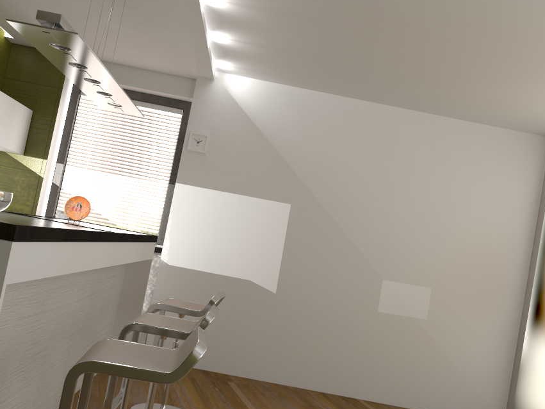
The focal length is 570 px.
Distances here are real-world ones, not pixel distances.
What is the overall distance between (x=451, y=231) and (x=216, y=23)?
9.48 feet

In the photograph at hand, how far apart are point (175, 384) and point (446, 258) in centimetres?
272

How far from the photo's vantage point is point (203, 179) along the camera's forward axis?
17.4 feet

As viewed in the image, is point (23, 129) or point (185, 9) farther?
point (23, 129)

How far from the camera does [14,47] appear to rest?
541 cm

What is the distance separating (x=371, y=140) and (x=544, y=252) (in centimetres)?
185

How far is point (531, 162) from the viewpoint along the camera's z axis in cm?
547

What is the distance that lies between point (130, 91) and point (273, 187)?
1.72 meters

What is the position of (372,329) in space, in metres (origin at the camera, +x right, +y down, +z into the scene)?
(0.93, 1.16, 5.28)

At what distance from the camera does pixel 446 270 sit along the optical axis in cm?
536

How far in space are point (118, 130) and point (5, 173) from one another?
3.71 feet

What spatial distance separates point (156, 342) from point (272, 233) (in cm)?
173

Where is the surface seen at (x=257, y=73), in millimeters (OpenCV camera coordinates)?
(-141, -1196, 5202)

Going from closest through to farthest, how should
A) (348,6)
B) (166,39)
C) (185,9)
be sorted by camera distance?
(348,6)
(185,9)
(166,39)

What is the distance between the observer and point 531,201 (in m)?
5.44

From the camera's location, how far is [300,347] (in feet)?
17.2

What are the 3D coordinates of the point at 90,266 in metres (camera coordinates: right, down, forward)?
(-0.90, 0.31, 2.80)

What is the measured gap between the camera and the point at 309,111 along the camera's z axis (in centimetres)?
539

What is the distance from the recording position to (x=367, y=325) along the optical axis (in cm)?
528

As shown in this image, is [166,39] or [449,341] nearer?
[166,39]

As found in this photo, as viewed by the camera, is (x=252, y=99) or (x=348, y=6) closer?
(x=348, y=6)

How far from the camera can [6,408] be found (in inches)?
102

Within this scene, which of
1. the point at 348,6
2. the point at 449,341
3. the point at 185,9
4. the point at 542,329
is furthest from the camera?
the point at 449,341
